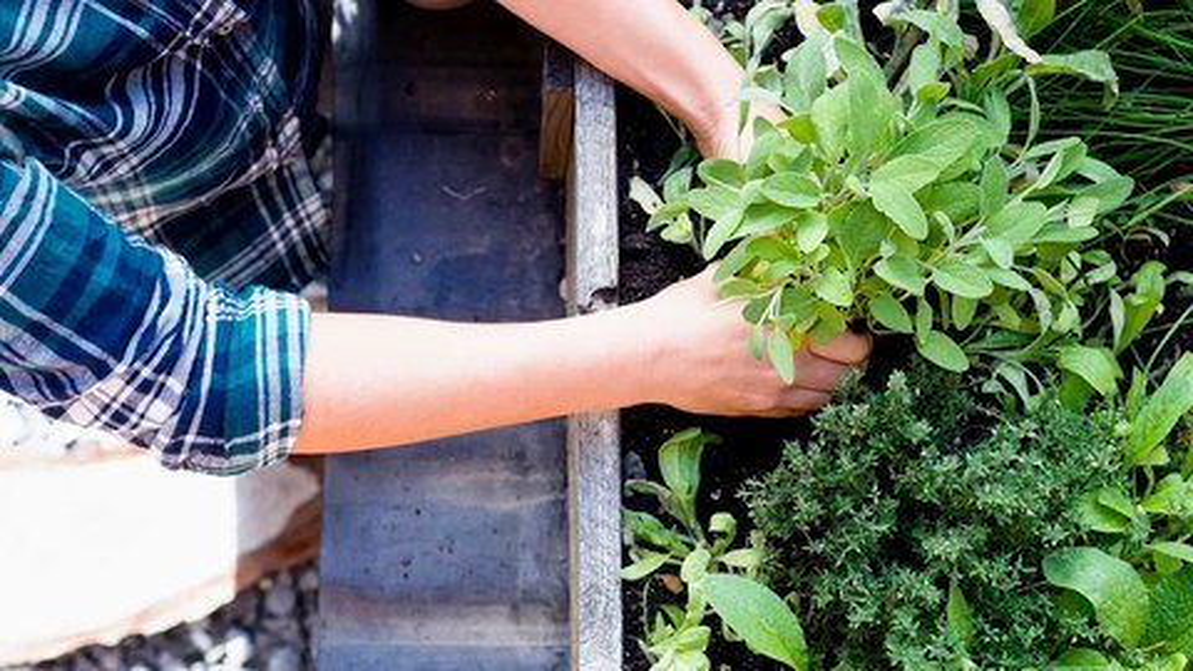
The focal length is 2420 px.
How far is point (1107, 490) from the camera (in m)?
1.49
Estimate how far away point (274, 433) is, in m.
1.53
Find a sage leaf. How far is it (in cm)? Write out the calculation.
Location: (1104, 590)
Endpoints: (1055, 552), (1144, 627)
Size in pixels = √((1144 − 1055)² + (627 − 552)²) = 116 px
Real size ≈ 7.0 cm
Distance from the camera = focal length × real size ÷ size in pixels = 2420 × 7.0 ÷ 116 = 146.0 cm
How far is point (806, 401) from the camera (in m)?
1.56
